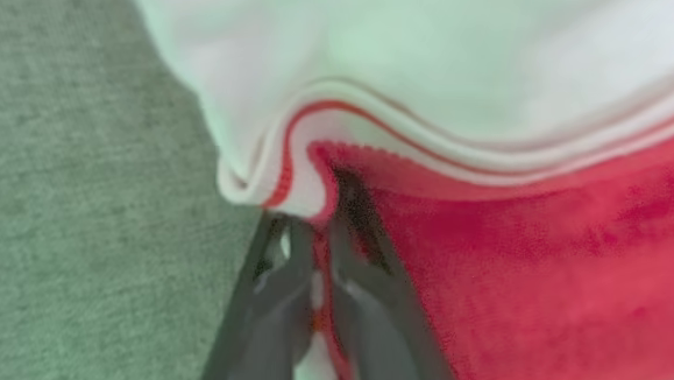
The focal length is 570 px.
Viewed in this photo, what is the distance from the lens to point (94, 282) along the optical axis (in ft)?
0.318

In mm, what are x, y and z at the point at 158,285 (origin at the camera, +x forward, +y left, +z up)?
(98, 30, -15)

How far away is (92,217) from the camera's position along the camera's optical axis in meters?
0.091

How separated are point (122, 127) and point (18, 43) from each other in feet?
0.062

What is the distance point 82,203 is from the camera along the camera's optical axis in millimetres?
90

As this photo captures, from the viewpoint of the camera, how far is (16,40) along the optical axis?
7.8cm

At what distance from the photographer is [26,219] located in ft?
0.298

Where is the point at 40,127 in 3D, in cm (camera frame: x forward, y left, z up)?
(8.4, 4.5, 0.9)

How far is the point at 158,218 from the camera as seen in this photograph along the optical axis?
0.302 feet

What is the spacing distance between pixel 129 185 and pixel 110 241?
0.035 feet

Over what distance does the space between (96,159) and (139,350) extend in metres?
0.037

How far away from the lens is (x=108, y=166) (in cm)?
8.7

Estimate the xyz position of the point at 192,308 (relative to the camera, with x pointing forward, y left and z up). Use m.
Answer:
(0.100, 0.025, -0.019)

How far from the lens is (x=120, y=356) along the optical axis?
10.5cm

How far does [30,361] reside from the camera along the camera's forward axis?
104 mm

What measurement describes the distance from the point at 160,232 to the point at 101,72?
2.7cm
